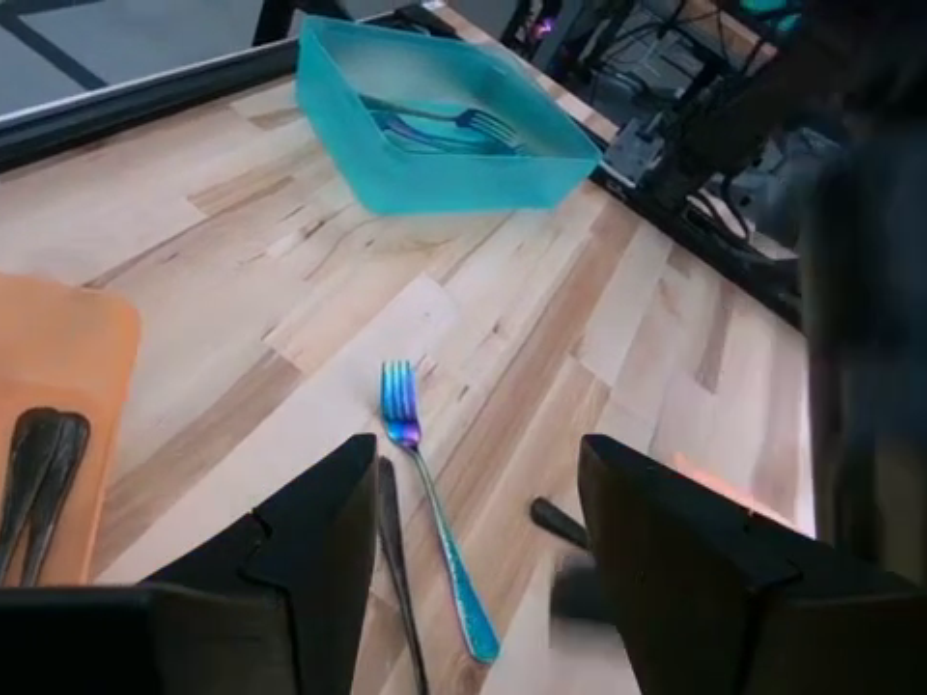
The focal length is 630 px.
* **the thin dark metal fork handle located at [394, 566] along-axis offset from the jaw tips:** 17.5 cm
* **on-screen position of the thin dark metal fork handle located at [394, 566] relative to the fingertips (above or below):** below
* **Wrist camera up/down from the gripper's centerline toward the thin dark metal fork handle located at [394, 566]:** down
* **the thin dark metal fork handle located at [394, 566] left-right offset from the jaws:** left by 2.5 cm
